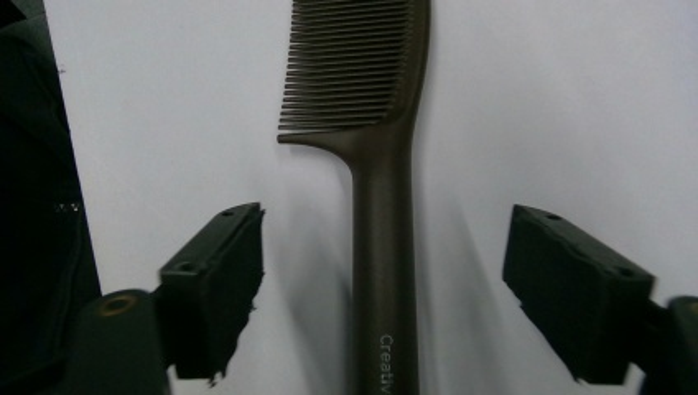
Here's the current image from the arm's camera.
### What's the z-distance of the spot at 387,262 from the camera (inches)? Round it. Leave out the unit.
4

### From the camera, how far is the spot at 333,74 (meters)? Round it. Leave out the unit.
0.13

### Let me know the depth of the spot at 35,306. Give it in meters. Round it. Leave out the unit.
0.19

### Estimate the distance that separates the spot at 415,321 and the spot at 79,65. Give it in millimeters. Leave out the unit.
156

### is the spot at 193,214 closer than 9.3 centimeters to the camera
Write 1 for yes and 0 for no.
0

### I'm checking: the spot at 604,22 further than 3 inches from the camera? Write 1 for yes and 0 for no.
1

